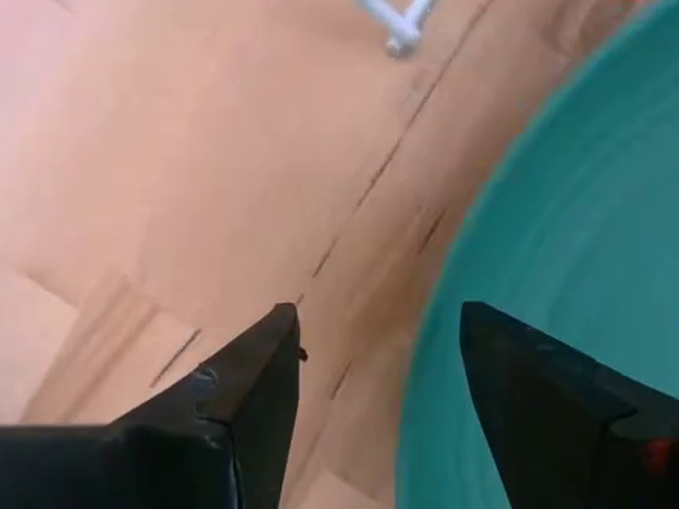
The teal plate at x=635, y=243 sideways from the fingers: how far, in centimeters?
7.0 centimeters to the right, more or less.
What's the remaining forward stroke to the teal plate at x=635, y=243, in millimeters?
Around 26 millimeters forward.
